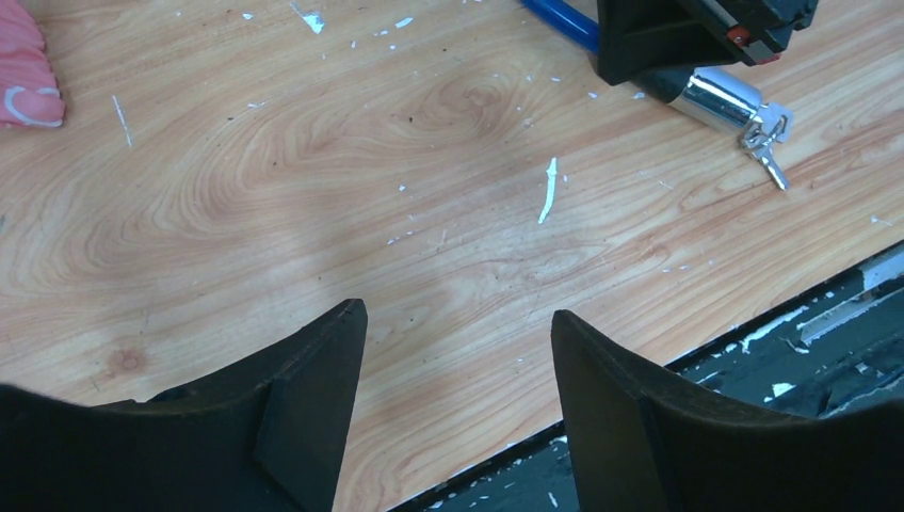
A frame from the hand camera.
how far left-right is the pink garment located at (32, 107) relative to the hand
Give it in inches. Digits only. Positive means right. -6.5
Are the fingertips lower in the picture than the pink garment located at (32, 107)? yes
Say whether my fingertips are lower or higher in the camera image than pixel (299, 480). higher
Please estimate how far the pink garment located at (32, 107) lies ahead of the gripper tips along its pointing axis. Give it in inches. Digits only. 2.9
